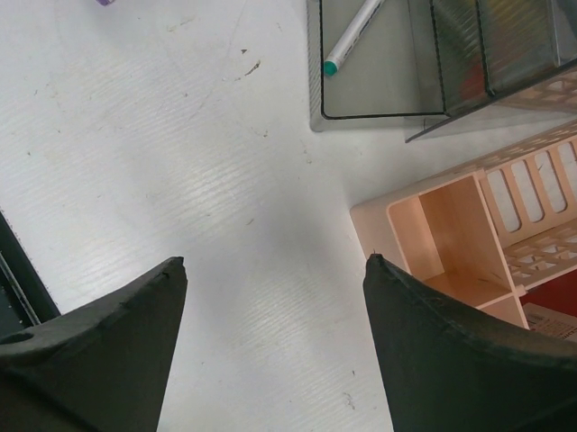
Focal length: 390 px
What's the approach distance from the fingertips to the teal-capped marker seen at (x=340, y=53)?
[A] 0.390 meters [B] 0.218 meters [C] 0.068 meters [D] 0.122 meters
B
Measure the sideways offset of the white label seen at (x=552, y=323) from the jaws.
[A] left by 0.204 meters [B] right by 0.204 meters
B
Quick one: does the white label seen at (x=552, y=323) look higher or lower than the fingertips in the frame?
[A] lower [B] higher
A
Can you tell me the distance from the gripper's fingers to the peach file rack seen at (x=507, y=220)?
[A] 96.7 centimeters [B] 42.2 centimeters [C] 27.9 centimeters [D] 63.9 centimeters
C
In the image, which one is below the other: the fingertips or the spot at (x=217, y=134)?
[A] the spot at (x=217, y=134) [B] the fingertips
B
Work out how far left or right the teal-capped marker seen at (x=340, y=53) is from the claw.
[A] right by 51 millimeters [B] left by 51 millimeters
A
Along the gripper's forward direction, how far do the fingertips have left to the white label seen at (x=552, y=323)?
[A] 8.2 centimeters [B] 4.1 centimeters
B
